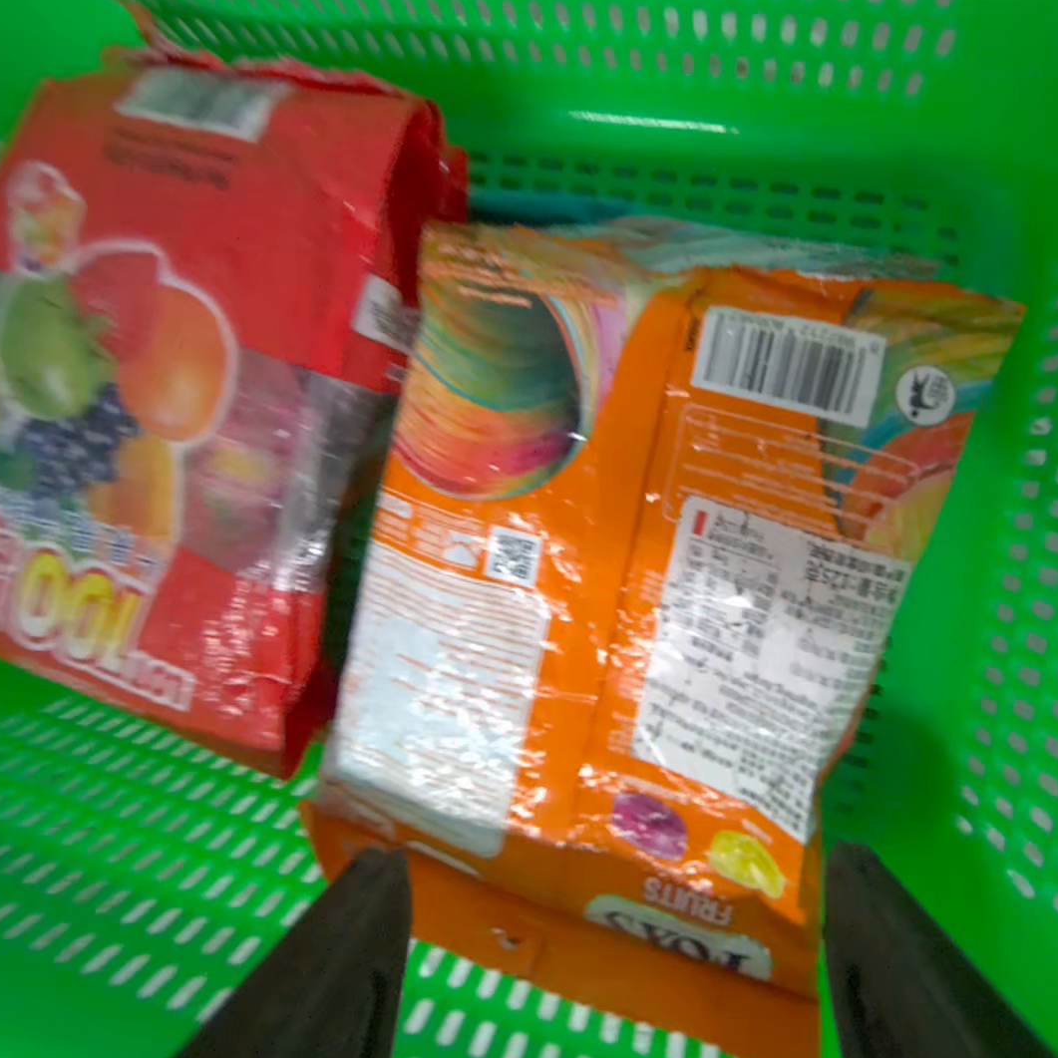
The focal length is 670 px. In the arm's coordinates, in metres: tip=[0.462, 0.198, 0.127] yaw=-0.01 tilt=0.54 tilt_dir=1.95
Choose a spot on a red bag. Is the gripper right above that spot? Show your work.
Red bag: pixel (181, 315)
Where the gripper would land: (679, 742)
Offset right in the image ≈ -0.118 m
Offset up in the image ≈ 0.093 m
Image right, in the arm's axes = (cos(yaw), sin(yaw)) = (cos(-0.01), sin(-0.01)) = (1.000, -0.010)
Image up, in the arm's axes = (-sin(yaw), cos(yaw)) = (0.010, 1.000)
Move = offset right * image right + offset up * image up = -0.118 * (1.000, -0.010) + 0.093 * (0.010, 1.000) = (-0.117, 0.094) m
Target = tip + move = (0.462, 0.198) + (-0.117, 0.094) = (0.345, 0.292) m
Length of the move = sqrt((-0.117)^2 + 0.094^2) = 0.150 m
Lined up (within 0.02 m)? 0.150 >= 0.02, so no
